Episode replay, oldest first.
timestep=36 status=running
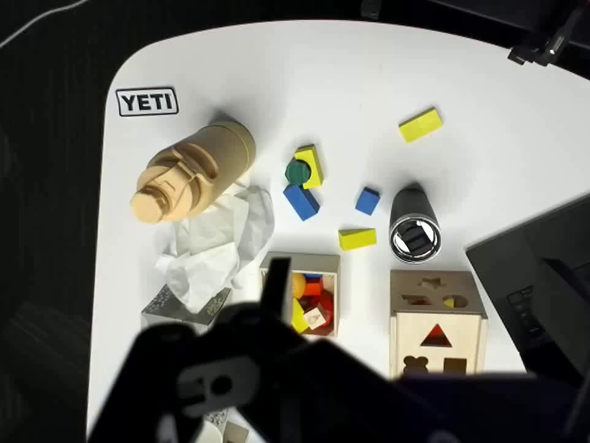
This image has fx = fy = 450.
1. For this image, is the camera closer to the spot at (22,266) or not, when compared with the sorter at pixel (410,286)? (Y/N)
N
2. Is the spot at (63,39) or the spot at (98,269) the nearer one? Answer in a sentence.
Weighing the spot at (63,39) against the spot at (98,269) for camera distance, the nearer is the spot at (98,269).
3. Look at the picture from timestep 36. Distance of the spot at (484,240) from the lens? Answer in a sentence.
From the lens, the spot at (484,240) is about 71.8 cm away.
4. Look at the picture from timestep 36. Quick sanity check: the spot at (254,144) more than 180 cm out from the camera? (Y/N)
N
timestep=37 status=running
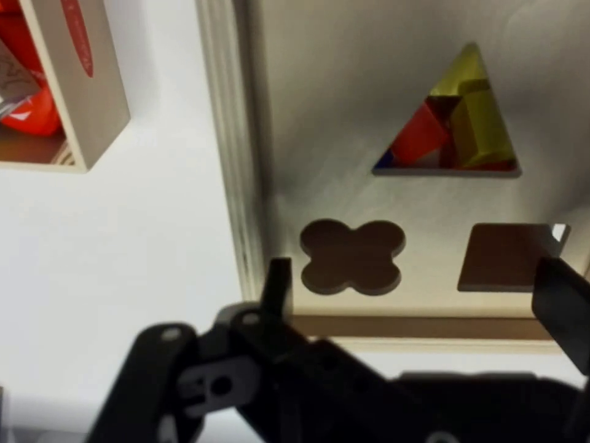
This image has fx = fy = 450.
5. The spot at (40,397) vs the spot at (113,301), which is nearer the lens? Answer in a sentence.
Measured from the camera, the closer of the spot at (40,397) and the spot at (113,301) is the spot at (113,301).
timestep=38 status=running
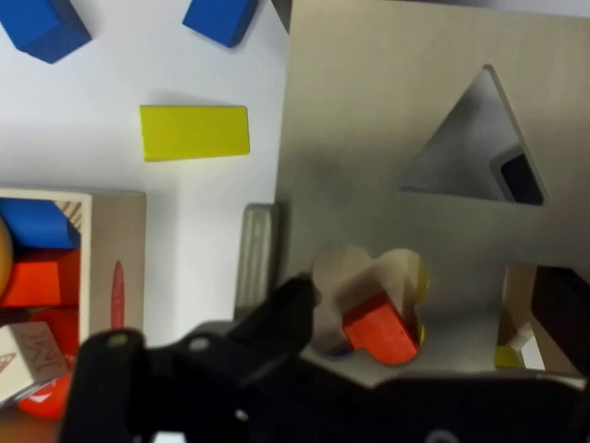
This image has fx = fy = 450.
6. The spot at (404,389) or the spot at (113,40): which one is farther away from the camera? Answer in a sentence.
Of the spot at (404,389) and the spot at (113,40), the camera is farther from the spot at (113,40).
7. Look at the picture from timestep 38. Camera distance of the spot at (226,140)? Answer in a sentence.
The camera's distance to the spot at (226,140) comes out to 26.2 cm.
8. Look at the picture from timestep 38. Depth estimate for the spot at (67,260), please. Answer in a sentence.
The camera depth at the spot at (67,260) is 25.5 cm.
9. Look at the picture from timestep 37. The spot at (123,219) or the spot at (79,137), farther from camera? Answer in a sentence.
Seen from the camera, of the spot at (123,219) and the spot at (79,137) the further one is the spot at (123,219).
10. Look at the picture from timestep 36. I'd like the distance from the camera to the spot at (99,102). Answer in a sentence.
The depth of the spot at (99,102) is 166.4 cm.
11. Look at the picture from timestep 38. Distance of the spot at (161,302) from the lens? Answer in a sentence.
Measured from the camera, the spot at (161,302) is 27.4 cm away.
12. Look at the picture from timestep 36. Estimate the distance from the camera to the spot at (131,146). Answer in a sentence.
Along the camera's viewing axis, the spot at (131,146) is 78.1 cm out.
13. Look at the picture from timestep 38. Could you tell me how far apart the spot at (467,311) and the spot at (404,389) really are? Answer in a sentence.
Measured in 3D, the distance from the spot at (467,311) to the spot at (404,389) is 5.9 cm.
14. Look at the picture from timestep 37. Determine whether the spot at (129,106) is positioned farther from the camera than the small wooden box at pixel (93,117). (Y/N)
Y
